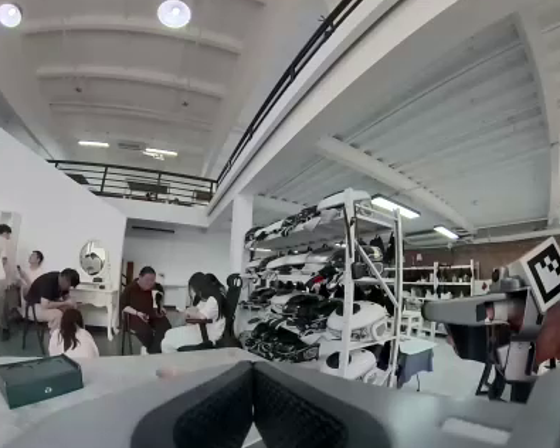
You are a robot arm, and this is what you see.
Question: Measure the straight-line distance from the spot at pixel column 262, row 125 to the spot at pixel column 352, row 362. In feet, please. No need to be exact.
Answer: 8 ft

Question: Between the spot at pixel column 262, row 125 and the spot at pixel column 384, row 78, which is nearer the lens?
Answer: the spot at pixel column 384, row 78

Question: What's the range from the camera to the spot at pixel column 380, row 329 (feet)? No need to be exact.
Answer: 4 ft

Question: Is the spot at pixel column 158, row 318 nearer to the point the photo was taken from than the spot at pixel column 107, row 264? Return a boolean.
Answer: true

